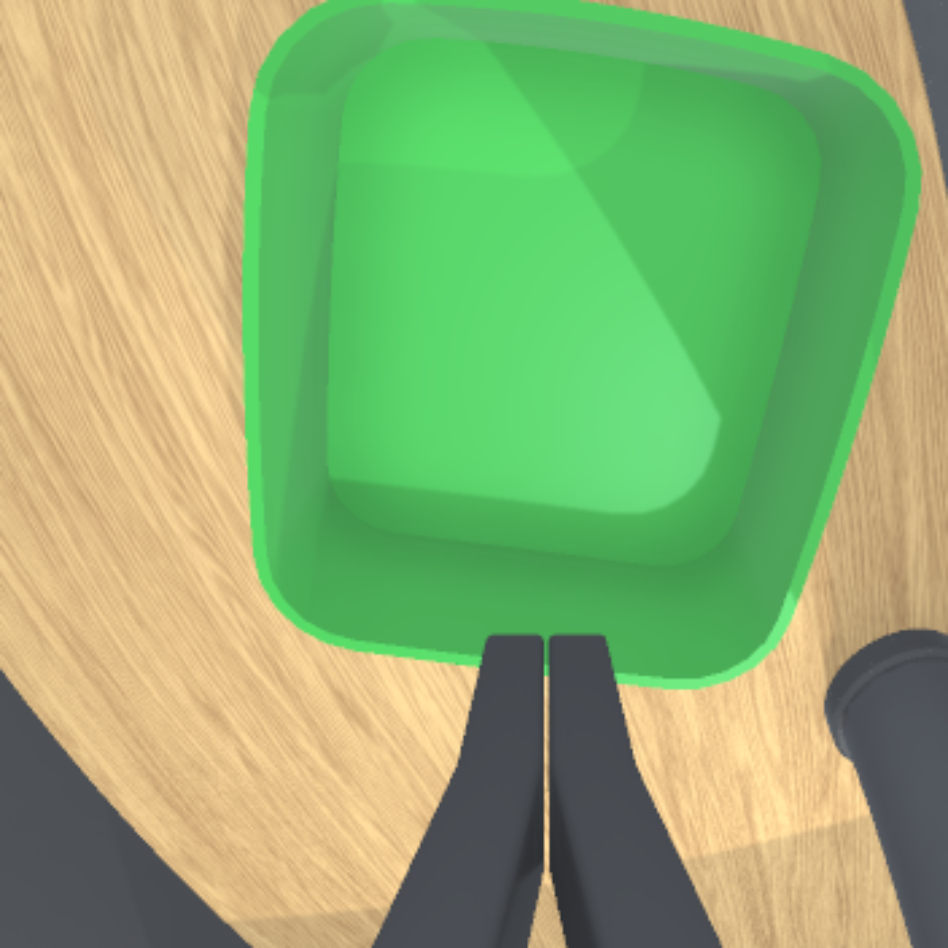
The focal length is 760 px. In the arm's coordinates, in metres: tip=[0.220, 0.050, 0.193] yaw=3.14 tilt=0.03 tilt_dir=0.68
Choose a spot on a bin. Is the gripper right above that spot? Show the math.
Bin: pixel (558, 324)
Where the gripper would land: (558, 333)
Error right in the image ≈ 0.000 m
Error up in the image ≈ 0.004 m
Image right, in the arm's axes = (cos(yaw), sin(yaw)) = (cos(3.14), sin(3.14)) = (-1.000, 0.002)
Image up, in the arm's axes = (-sin(yaw), cos(yaw)) = (-0.002, -1.000)
Move = error right × image right + error up × image up = 0.000 × (-1.000, 0.002) + 0.004 × (-0.002, -1.000) = (0.000, -0.004) m
Goal = tip + move = (0.220, 0.050) + (0.000, -0.004) = (0.220, 0.046) m
Length of the move = √(0.000² + (-0.004)²) = 0.004 m
Lined up (within 0.02 m)? 0.004 < 0.02, so yes
